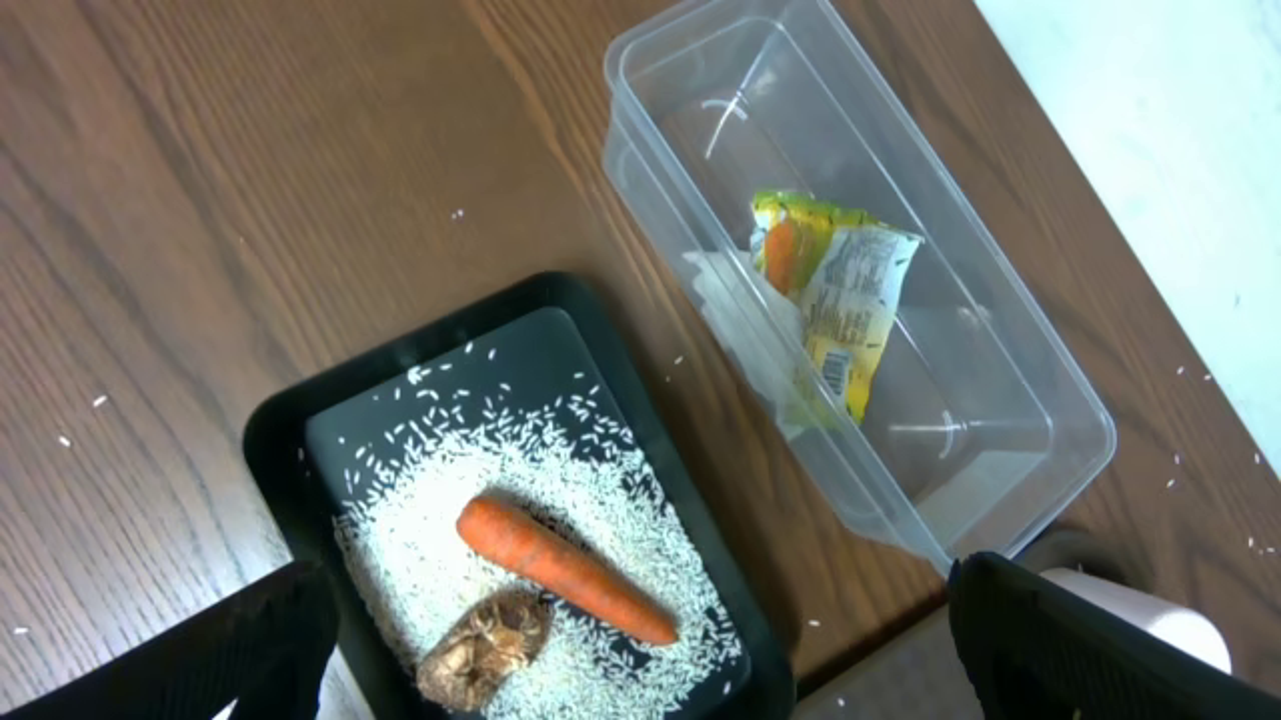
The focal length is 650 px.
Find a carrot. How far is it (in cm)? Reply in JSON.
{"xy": [501, 531], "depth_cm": 33.2}
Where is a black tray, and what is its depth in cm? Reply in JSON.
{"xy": [335, 397], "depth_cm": 34.4}
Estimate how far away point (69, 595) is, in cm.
31.4
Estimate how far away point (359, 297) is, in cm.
36.5
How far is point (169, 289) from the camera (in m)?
0.344
